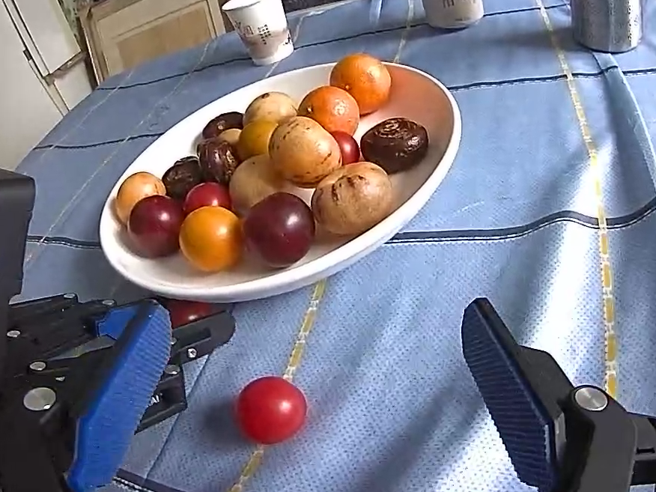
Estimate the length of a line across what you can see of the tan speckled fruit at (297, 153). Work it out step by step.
Actual span: about 3.7 cm
Edges: (277, 171), (326, 130)
Span in pixels = sqrt((326 - 277)^2 + (171 - 130)^2) = 64 px
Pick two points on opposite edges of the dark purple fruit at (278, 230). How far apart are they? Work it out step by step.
Actual span: about 3.7 cm
Edges: (256, 253), (306, 203)
Span in pixels = sqrt((306 - 256)^2 + (253 - 203)^2) = 71 px
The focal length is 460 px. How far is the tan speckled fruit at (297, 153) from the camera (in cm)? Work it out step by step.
Depth = focal length * actual span / span in pixels = 460 * 3.7 / 64 = 26.6 cm
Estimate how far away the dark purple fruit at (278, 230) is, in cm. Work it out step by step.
Depth = focal length * actual span / span in pixels = 460 * 3.7 / 71 = 24.0 cm
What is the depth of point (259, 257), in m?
0.245
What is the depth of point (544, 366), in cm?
8.1
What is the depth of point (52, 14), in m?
1.421
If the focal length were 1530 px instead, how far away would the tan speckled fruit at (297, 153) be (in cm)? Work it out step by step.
Depth = focal length * actual span / span in pixels = 1530 * 3.7 / 64 = 88.5 cm
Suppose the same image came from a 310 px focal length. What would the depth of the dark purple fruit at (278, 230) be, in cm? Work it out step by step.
Depth = focal length * actual span / span in pixels = 310 * 3.7 / 71 = 16.2 cm
